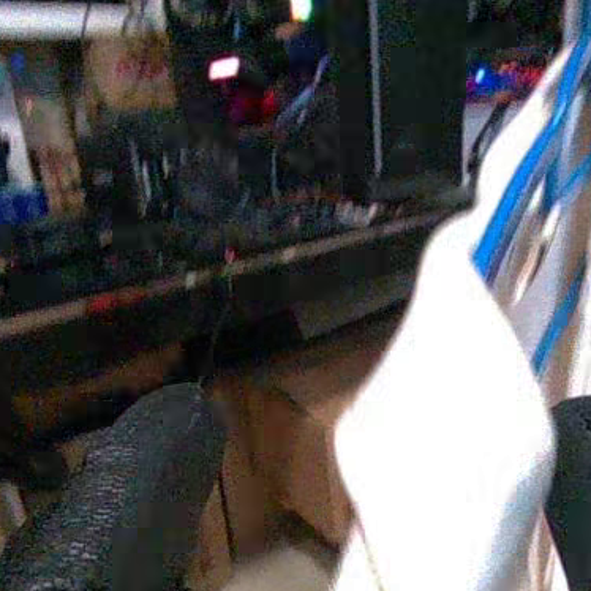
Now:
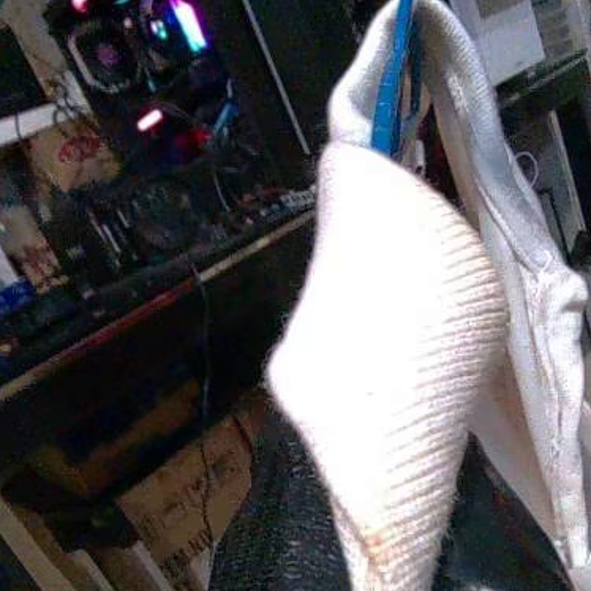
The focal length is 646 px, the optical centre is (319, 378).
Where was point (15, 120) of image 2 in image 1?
[82, 14]
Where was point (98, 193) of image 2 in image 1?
[147, 128]
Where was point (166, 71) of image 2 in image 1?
[258, 25]
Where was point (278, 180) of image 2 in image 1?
[340, 188]
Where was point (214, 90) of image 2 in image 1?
[302, 67]
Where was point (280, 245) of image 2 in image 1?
[320, 258]
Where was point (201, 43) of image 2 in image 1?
[306, 7]
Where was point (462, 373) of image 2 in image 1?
moved
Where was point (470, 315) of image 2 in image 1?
moved
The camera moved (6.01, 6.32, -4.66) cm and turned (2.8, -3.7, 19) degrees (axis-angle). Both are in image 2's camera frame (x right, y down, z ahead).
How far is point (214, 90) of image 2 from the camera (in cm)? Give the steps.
Match in image 1: (302, 67)
Lens distortion: small
Corrected for the turn = (302, 67) rotated by (-2.8, 3.7, -19) degrees = (250, 121)
Parallax in x = 250 - 214 = 36 px
Pixels from centre = 250 - 319 = -69 px
Depth = (focal length × move right - pixels from centre × move ahead) / parallax = (646 × 6.01 - (-69) × (-4.66)) / 36 = (3882.46 - 321.54) / 36 = 3560.92 / 36 = 98.9 cm
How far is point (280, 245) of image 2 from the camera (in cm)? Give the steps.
Match in image 1: (320, 258)
Lens distortion: small
Corrected for the turn = (320, 258) rotated by (-2.8, 3.7, -19) degrees = (327, 289)
Parallax in x = 327 - 280 = 47 px
Pixels from centre = 327 - 319 = 8 px
Depth = (focal length × move right - pixels from centre × move ahead) / parallax = (646 × 6.01 - 8 × (-4.66)) / 47 = (3882.46 - (-37.28)) / 47 = 3919.74 / 47 = 83.4 cm
